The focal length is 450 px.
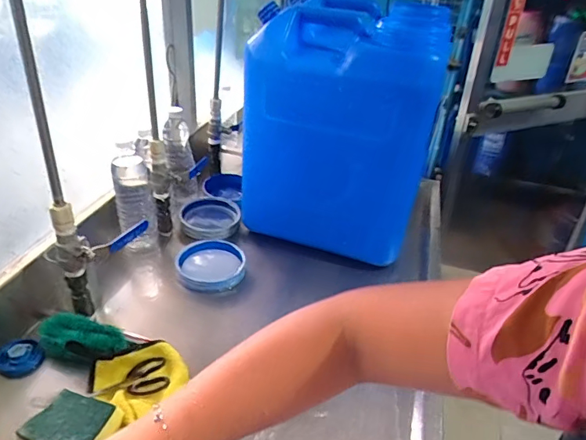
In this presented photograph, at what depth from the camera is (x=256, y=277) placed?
2.652 feet

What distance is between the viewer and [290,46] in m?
0.73

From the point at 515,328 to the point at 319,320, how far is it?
0.15 metres

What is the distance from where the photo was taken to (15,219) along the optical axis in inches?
28.83

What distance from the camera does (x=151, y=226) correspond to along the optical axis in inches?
33.93

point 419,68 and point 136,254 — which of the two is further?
point 136,254

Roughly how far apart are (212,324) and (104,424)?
0.23 meters

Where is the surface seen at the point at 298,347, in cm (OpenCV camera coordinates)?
(0.4, 10.0, 35.7)

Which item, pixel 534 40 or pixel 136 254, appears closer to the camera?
pixel 136 254

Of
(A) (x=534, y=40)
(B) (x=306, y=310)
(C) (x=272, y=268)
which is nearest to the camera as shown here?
(B) (x=306, y=310)

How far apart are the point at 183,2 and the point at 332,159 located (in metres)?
0.59

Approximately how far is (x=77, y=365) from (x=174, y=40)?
0.76m

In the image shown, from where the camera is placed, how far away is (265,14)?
2.437ft

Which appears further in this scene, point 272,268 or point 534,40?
point 534,40

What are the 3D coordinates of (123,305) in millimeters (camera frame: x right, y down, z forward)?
(-338, 170, 908)

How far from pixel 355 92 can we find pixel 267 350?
45.7 cm

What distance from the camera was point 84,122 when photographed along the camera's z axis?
80.0 centimetres

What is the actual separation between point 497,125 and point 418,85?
2.516 ft

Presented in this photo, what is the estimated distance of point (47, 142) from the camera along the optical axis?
1.775 ft

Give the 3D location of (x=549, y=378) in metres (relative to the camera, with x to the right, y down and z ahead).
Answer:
(0.143, 0.088, 0.252)

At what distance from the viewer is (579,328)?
0.23m

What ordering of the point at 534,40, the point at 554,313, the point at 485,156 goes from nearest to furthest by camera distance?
the point at 554,313
the point at 534,40
the point at 485,156

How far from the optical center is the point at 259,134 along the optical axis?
78.5 centimetres
